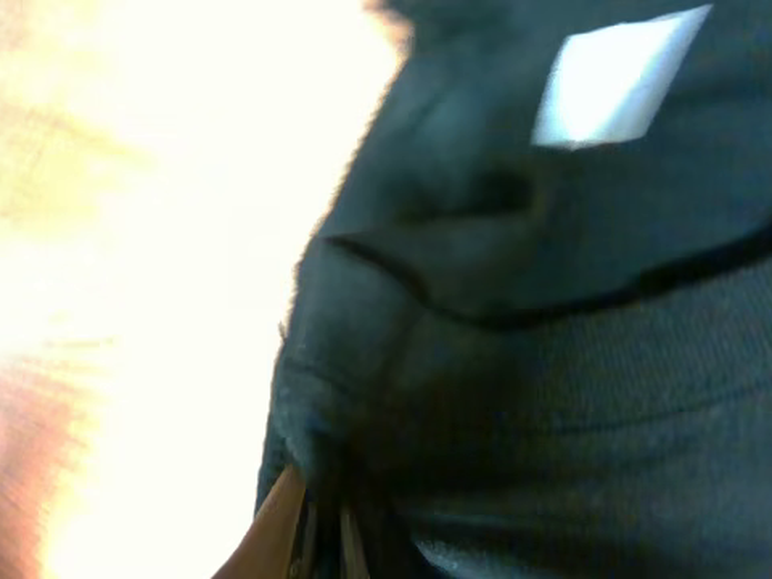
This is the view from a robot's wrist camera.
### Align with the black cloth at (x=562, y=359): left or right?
With respect to the fingers, the black cloth at (x=562, y=359) is located on the right.

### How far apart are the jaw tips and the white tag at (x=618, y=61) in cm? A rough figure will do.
Measured at the fingertips, my distance to the white tag at (x=618, y=61) is 14 cm.

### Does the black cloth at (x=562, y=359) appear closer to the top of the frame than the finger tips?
Yes.

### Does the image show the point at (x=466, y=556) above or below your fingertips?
The point at (x=466, y=556) appears below the fingertips in the image.

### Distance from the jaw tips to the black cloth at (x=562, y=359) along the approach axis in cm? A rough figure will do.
The axial distance from the jaws to the black cloth at (x=562, y=359) is 7 cm.

